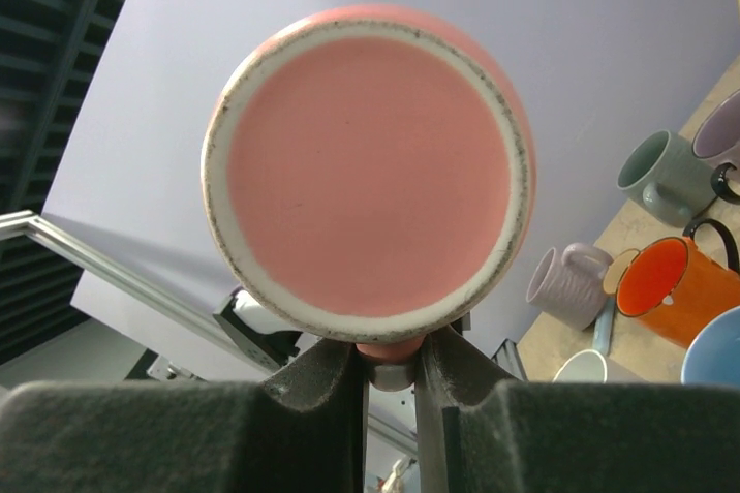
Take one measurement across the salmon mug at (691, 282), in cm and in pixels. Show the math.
True size ~ 12.1 cm
Edge pixels: (624, 314), (739, 261)
Apparent size = sqrt((739 - 624)**2 + (314 - 261)**2) = 127 px
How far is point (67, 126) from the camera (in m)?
2.420
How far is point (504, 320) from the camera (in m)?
0.858
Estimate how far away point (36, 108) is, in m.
2.240
